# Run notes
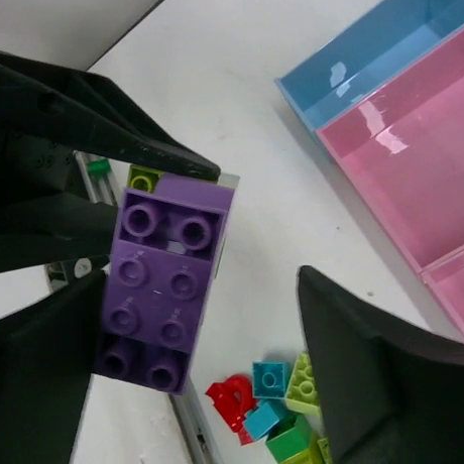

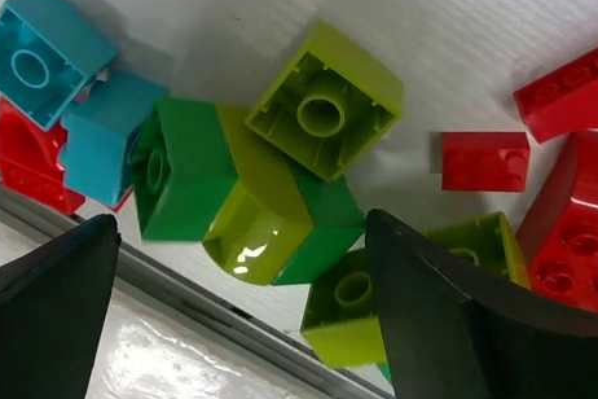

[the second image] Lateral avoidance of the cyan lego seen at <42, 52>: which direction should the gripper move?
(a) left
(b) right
(b)
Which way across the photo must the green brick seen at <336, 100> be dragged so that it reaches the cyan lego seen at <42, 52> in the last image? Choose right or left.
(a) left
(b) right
(a)
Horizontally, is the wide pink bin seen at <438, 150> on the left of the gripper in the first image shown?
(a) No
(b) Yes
(a)
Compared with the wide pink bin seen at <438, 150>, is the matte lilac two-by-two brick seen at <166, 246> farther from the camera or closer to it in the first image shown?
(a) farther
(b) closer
(b)
